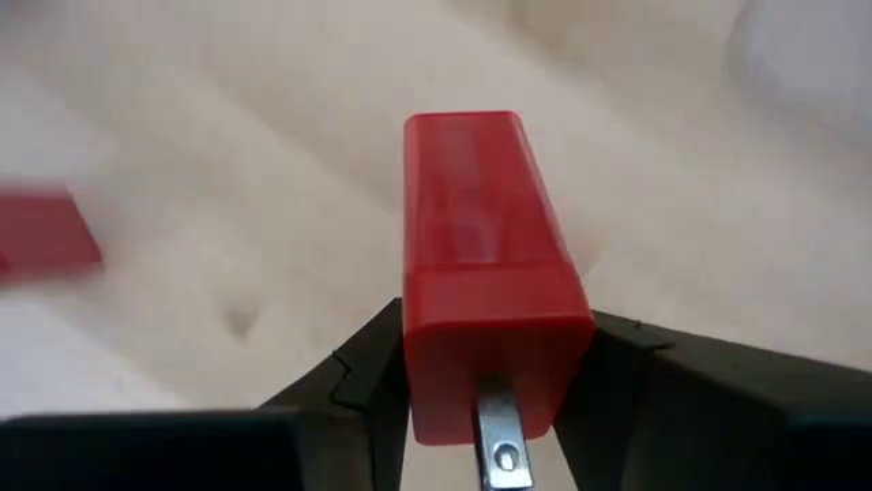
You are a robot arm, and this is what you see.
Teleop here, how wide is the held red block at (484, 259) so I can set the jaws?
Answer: 29 millimetres
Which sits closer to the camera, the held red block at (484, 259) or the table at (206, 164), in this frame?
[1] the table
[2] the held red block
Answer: [2] the held red block
